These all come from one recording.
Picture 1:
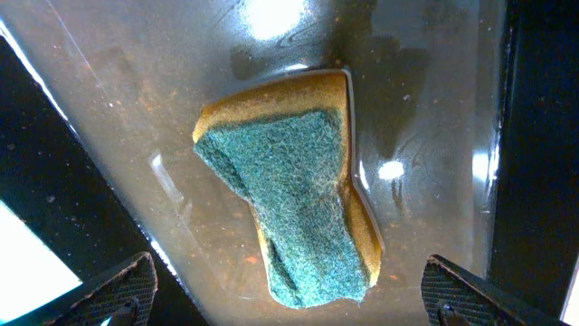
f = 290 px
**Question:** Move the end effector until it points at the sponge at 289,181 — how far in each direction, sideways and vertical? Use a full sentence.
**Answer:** The sideways and vertical offset from the gripper's axis to the sponge at 289,181 is 0.0 inches to the right and 1.0 inches up.

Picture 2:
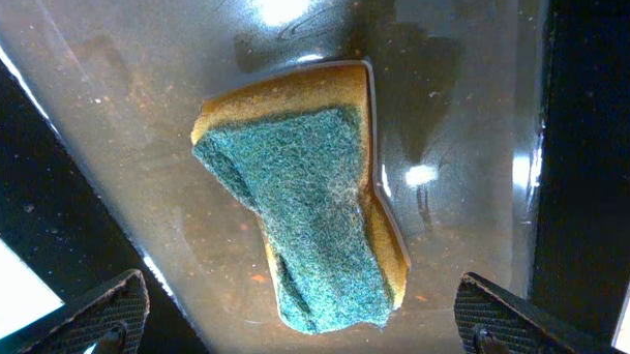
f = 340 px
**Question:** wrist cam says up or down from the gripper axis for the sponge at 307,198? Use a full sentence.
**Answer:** To aim directly at the sponge at 307,198, the end effector must shift, in its own camera frame, up.

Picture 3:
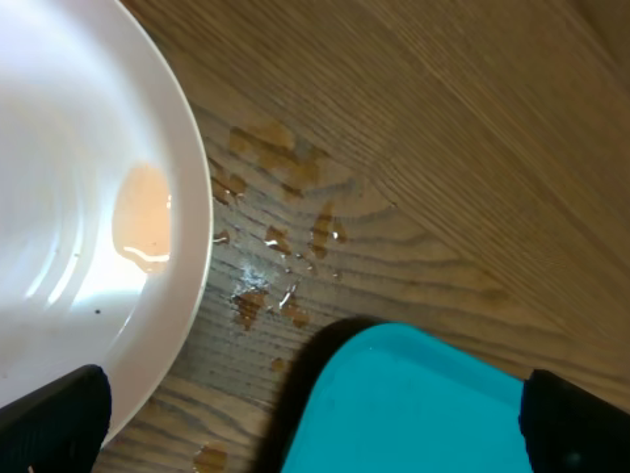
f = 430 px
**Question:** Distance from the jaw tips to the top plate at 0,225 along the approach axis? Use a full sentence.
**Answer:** Depth-wise, along the approach, the top plate at 0,225 lies in front of the fingers by 2.4 inches.

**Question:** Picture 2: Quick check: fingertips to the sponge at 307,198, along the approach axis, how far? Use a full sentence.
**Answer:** The sponge at 307,198 lies ahead of the gripper tips, along the gripper axis, by 0.6 inches.

